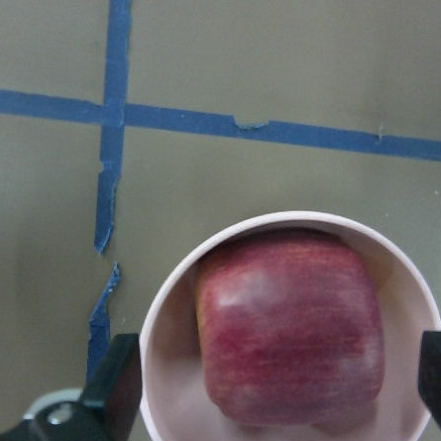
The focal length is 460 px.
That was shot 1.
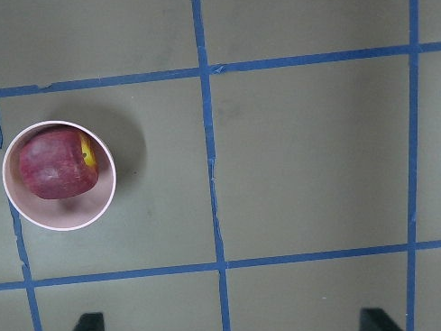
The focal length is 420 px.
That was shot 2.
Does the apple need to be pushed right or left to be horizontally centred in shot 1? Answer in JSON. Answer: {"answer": "left"}
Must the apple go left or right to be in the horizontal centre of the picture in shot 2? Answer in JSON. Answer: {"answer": "right"}
